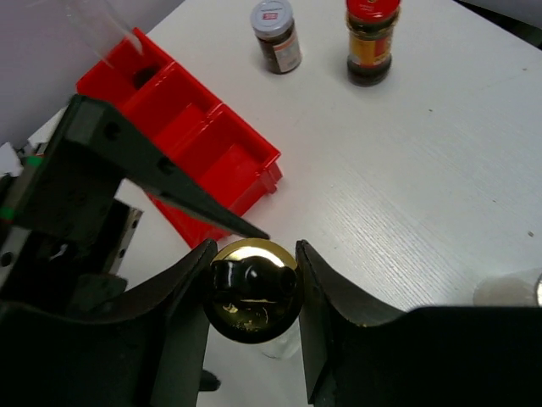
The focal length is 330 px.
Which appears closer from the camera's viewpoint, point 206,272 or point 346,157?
point 206,272

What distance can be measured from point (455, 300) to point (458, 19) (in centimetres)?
42.2

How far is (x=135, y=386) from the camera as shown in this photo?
0.064 metres

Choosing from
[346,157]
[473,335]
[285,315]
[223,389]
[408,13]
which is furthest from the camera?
[408,13]

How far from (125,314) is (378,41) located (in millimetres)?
464

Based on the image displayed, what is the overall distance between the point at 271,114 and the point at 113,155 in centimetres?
42.0

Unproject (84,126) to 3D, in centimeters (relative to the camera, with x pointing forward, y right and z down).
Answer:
(13.5, -7.7, -3.4)

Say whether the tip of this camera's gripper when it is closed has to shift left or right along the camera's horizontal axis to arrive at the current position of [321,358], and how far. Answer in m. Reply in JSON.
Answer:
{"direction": "right", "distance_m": 0.018}

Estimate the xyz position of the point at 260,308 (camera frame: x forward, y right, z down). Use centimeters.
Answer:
(11.1, -0.4, 3.3)

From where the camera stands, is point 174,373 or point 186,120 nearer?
point 174,373

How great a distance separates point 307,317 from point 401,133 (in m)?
0.442

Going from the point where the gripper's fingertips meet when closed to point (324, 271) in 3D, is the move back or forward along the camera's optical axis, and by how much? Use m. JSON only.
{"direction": "back", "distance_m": 0.047}

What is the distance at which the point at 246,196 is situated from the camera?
1.467ft

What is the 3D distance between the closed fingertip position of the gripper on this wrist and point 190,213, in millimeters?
63

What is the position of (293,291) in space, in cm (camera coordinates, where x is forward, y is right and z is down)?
(11.1, 0.7, 2.8)

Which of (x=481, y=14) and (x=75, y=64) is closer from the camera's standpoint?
(x=481, y=14)

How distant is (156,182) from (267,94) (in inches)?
16.83

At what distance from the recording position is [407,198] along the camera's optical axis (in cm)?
45.2

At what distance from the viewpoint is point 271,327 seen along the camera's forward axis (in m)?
0.111

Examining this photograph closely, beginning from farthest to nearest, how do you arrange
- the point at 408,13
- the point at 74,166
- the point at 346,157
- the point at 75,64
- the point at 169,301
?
the point at 75,64 → the point at 408,13 → the point at 346,157 → the point at 74,166 → the point at 169,301

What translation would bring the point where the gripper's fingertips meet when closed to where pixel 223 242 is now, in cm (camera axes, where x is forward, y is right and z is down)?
(34.3, -6.4, 3.4)

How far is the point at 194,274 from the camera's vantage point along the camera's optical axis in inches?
4.06

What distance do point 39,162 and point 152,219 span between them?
416mm

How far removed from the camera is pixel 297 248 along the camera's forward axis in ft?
0.448

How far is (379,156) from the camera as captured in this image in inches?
18.81

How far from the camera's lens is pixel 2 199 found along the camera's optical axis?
0.441ft

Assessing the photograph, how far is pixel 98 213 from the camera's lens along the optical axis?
6.50 inches
